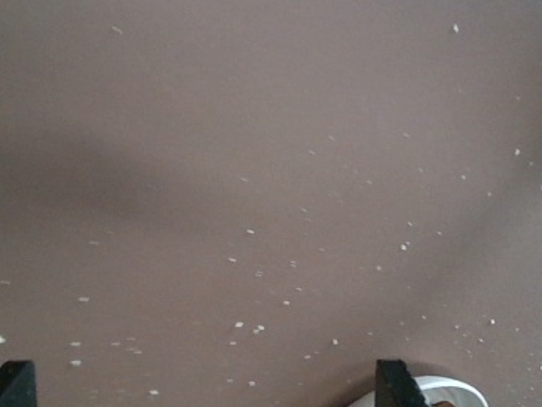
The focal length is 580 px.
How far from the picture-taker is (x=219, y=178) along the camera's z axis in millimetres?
284

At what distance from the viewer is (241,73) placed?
0.264 m

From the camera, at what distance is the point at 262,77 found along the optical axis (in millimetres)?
270

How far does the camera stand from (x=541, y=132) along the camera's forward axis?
0.386 meters

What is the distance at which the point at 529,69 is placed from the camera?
35.4 cm

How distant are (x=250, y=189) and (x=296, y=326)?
0.342ft

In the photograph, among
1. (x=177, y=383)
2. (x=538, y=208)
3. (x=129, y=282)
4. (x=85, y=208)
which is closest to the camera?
(x=85, y=208)

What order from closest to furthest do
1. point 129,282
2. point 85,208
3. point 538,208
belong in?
point 85,208 < point 129,282 < point 538,208

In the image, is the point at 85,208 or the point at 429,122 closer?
the point at 85,208

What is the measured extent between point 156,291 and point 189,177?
0.064 metres

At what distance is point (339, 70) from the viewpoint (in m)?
0.289

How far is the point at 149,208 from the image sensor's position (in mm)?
272

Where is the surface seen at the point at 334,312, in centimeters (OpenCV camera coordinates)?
(3.9, 6.7, 36.7)

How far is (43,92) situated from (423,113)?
0.207m

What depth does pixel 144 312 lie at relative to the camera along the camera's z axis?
0.298 m

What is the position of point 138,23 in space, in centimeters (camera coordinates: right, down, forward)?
(-5.5, -7.5, 23.1)

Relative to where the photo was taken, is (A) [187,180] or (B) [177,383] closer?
(A) [187,180]

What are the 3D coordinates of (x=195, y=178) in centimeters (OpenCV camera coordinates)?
(-3.7, -1.2, 27.7)

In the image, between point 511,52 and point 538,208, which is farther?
point 538,208

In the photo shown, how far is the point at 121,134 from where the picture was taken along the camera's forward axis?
0.249m

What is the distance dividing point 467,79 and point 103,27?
0.693 feet

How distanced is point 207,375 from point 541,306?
29.4cm

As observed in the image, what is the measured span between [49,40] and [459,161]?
0.825 feet
